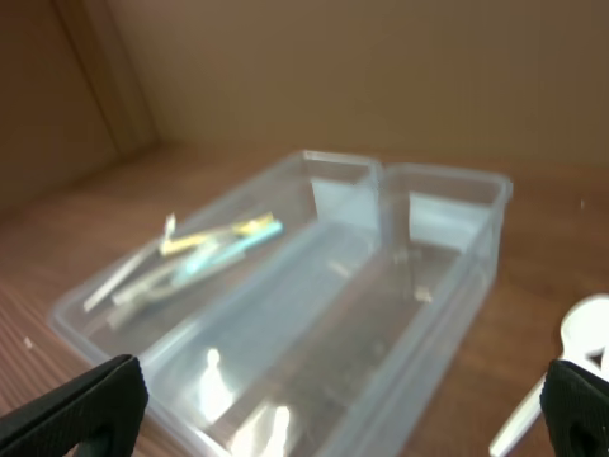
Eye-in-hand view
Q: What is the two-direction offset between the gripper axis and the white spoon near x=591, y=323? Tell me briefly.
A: Go 19.5 cm to the right and 13.2 cm down.
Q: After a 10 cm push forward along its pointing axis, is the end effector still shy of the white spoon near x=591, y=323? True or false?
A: true
